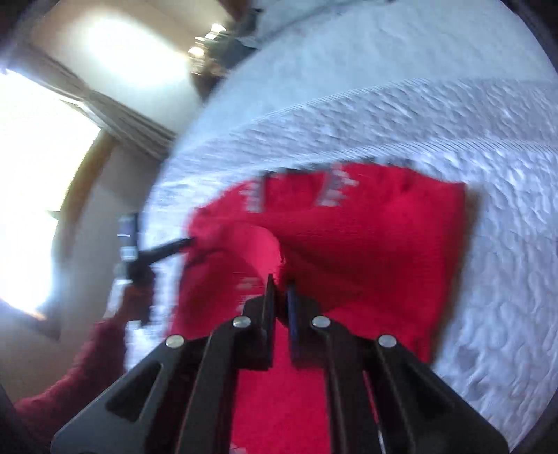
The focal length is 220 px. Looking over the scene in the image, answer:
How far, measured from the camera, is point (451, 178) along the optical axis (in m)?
0.173

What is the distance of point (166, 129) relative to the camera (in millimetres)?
1163

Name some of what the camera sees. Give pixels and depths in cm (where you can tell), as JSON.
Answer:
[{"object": "sweater", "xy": [349, 238], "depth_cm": 20.9}, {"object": "bright window", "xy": [35, 156]}]

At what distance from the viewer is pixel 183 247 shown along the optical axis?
14.75 inches

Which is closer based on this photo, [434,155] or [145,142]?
[434,155]

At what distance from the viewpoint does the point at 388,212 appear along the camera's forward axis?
0.201 m

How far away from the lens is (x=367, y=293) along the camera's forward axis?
0.194 m

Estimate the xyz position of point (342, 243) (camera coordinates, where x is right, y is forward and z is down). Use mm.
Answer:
(63, 209, 14)

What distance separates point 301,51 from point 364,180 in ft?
2.061

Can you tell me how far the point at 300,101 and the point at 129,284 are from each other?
0.518m

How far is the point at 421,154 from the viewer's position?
0.208 meters

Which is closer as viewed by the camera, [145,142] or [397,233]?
[397,233]

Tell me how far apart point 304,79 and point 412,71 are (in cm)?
29.3

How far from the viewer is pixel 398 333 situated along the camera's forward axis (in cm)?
15.7

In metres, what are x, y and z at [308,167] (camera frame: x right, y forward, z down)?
(0.045, 0.332, -0.100)

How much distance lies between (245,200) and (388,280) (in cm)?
29.0

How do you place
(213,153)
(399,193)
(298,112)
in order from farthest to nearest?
(213,153), (298,112), (399,193)

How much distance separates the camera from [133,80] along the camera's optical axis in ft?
3.245
